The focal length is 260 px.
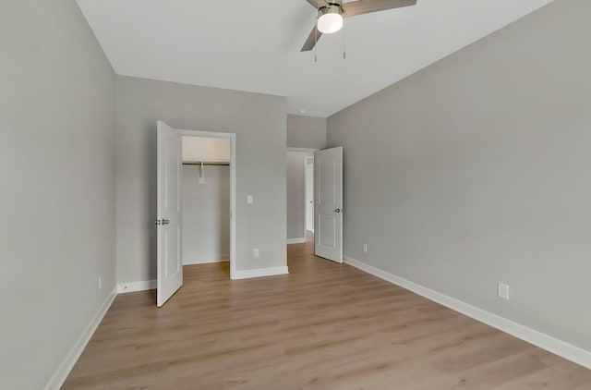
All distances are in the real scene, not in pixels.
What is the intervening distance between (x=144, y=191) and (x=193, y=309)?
1633 millimetres

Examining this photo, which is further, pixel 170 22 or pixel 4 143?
pixel 170 22

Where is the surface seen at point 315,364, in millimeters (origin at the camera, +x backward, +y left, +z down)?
(-1942, -147, 1252)

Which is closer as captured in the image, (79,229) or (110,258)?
(79,229)

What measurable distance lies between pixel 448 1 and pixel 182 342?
3.50 m

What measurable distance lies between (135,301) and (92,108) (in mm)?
2122

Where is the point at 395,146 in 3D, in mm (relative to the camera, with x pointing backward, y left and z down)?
(-3666, -1398, -676)

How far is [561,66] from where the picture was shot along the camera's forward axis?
2.04m

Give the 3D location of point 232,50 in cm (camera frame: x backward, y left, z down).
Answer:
(-275, 66, -151)

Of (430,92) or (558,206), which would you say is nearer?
(558,206)

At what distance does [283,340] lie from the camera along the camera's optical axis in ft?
7.41

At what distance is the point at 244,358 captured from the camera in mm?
2020

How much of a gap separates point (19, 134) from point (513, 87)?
11.7 ft

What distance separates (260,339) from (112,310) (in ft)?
5.73

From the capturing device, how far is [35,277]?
4.84 ft

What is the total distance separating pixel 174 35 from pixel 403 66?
251 cm

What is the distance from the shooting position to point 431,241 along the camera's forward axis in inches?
123

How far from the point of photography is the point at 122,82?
10.9ft

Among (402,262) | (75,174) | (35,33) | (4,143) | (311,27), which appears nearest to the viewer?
(4,143)

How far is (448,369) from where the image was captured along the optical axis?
1.90 m

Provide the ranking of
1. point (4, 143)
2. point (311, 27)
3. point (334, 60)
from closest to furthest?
point (4, 143), point (311, 27), point (334, 60)

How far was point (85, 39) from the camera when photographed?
7.39 ft

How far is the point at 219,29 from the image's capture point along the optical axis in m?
2.39
